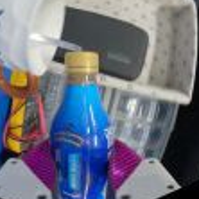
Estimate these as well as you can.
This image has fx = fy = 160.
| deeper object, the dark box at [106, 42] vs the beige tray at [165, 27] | the beige tray |
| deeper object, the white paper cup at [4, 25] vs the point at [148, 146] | the point at [148, 146] |
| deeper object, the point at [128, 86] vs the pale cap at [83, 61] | the point at [128, 86] |
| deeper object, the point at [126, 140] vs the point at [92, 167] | the point at [126, 140] |
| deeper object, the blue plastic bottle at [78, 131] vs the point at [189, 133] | the point at [189, 133] |
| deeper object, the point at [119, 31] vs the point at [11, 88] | the point at [119, 31] |
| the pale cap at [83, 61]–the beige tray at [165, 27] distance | 34.5 centimeters |
